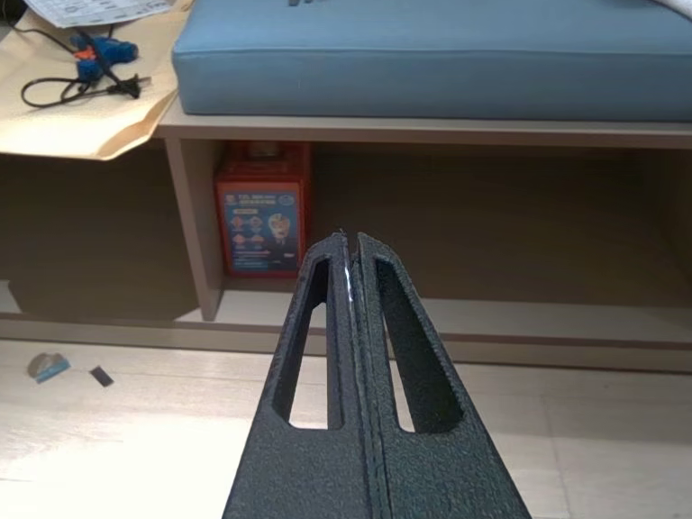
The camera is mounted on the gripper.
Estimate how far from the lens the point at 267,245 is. approx. 0.940m
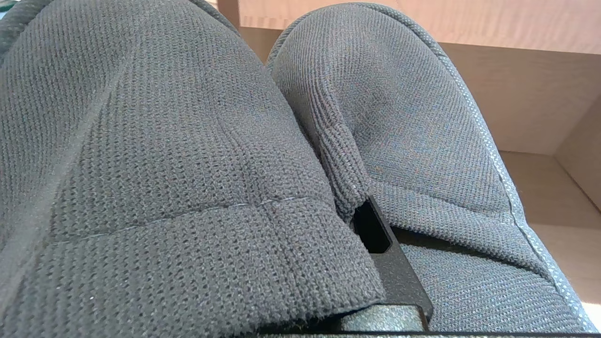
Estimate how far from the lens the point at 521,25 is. approx. 0.482m
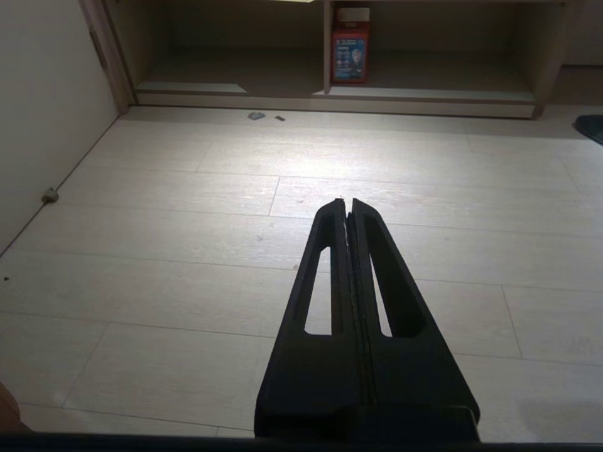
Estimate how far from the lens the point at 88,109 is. approx. 1.448m
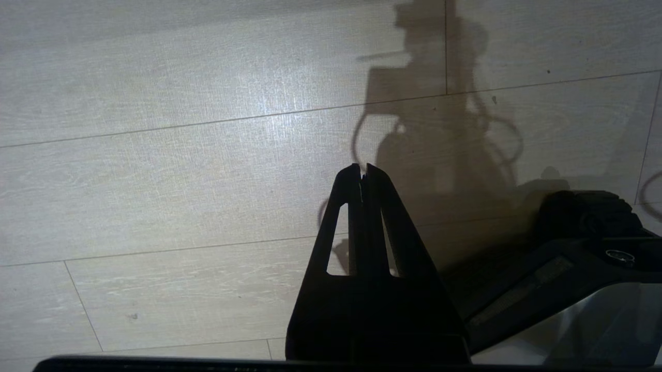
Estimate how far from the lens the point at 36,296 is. approx. 0.579m
